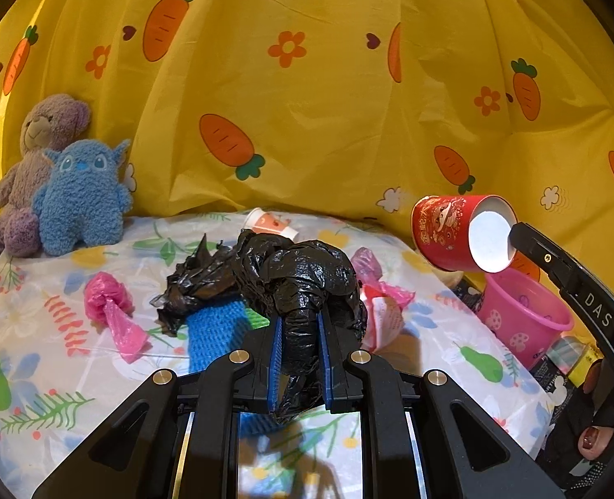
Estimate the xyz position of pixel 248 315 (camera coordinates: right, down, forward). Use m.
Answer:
(-0.058, 0.067, 0.242)

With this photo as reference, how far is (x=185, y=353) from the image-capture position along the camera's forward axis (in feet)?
0.697

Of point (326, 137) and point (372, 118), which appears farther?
point (326, 137)

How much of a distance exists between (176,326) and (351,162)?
39.7 centimetres

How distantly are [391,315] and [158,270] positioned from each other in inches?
12.22

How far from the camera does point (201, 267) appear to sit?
0.847 feet

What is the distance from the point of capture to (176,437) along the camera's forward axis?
0.052m

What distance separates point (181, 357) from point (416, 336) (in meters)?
0.289

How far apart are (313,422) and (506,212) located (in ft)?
0.736

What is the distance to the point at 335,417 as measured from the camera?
187 mm

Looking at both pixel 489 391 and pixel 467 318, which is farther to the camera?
pixel 467 318

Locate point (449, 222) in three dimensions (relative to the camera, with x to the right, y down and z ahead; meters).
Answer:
(0.098, -0.018, 0.152)

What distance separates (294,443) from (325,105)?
47.8 centimetres

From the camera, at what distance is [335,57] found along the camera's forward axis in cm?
34.3

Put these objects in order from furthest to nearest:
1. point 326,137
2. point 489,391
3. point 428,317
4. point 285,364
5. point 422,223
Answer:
point 326,137, point 428,317, point 489,391, point 422,223, point 285,364

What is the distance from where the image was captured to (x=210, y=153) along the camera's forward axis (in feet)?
1.463

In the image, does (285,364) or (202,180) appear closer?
(285,364)

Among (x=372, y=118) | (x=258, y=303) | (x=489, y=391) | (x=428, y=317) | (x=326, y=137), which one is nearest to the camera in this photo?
(x=258, y=303)

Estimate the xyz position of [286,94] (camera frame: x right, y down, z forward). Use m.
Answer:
(-0.036, -0.290, 0.405)

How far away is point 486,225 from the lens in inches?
5.32

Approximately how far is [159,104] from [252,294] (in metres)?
0.361

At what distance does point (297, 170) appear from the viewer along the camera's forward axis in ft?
1.566

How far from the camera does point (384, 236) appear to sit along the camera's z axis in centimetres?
54.5
